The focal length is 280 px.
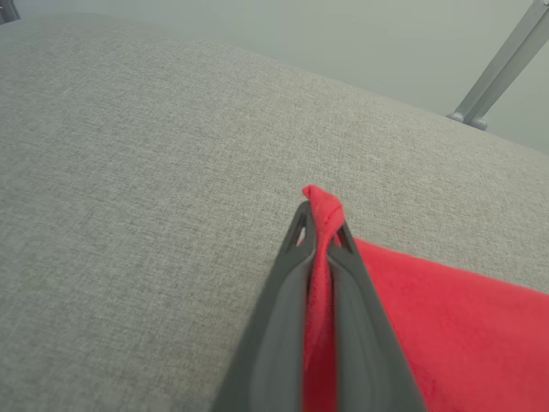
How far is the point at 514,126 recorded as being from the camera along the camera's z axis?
51.8 cm

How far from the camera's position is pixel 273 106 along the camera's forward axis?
0.214 meters

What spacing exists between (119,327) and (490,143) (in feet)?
1.026

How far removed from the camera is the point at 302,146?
19.1 centimetres

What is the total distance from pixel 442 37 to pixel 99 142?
1.741 feet

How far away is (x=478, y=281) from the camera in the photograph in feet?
0.468

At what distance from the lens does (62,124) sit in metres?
0.172

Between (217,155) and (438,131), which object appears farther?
(438,131)

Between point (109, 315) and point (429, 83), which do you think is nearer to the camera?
point (109, 315)

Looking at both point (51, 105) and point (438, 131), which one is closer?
point (51, 105)

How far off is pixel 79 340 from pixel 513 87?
0.694 metres

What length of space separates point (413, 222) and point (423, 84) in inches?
18.09

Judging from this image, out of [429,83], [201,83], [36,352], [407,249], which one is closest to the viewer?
[36,352]

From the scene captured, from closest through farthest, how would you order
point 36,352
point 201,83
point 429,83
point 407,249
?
point 36,352, point 407,249, point 201,83, point 429,83

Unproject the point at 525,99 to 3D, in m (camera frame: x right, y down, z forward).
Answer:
(0.490, -0.209, 0.475)

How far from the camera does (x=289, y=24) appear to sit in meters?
0.464

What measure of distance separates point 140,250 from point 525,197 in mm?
267

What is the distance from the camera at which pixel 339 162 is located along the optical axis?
187 millimetres

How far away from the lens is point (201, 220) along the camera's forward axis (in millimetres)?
146

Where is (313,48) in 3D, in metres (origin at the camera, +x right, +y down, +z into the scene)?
(0.070, -0.283, 0.489)

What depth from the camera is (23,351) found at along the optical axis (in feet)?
0.350

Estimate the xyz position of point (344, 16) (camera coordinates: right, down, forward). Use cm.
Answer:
(11.5, -31.4, 44.0)

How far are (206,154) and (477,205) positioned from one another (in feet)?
0.613
